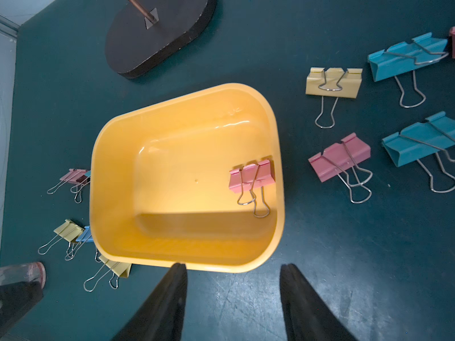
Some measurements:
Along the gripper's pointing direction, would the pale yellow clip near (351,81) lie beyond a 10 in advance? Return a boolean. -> False
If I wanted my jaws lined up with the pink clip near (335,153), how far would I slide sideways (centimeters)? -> 11.2 cm to the right.
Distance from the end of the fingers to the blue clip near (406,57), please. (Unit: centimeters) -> Looks like 23.8 cm.
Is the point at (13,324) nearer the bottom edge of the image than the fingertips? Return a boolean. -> True.
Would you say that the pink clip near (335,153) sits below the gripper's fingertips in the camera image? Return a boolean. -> False.
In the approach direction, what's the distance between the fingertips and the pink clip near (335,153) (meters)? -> About 0.124 m, forward only.
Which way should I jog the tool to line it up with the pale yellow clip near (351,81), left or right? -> Should be right.
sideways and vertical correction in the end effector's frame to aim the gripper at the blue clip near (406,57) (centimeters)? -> To line the gripper up with the blue clip near (406,57) in its own frame, it should move 16.7 cm to the right and 9.4 cm up.
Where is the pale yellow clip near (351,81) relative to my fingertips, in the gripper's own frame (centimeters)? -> It's 12.6 cm to the right, 7.4 cm up and 15.1 cm forward.
